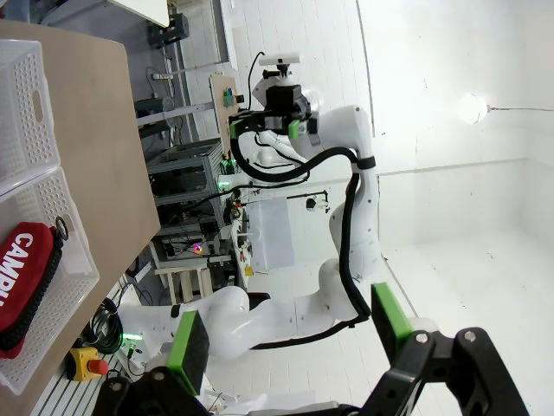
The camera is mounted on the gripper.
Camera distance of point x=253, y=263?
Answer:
2.60 metres
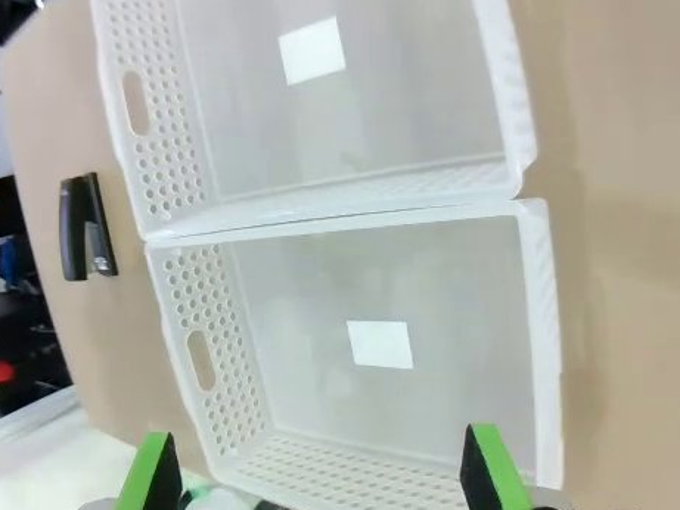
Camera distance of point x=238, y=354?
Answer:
0.45 metres
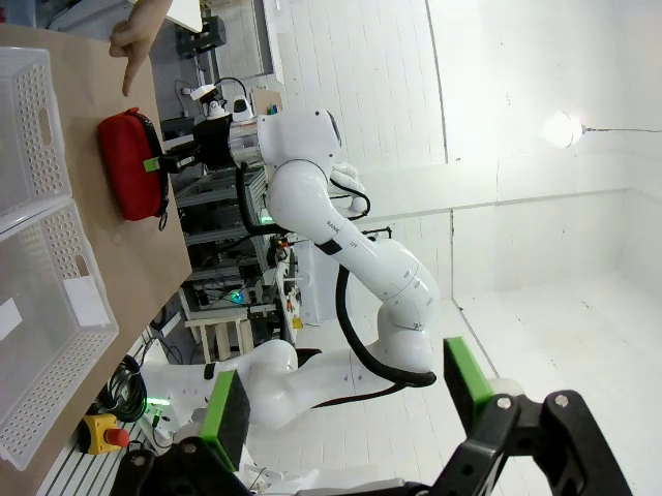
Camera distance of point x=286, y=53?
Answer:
3.79 metres
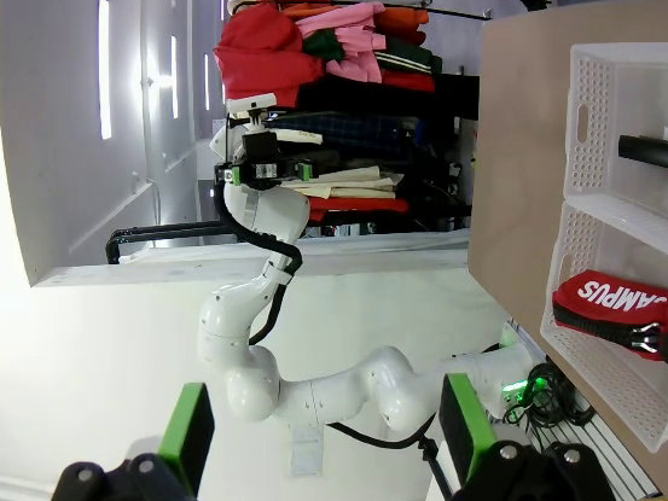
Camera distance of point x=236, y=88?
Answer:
1.74 metres
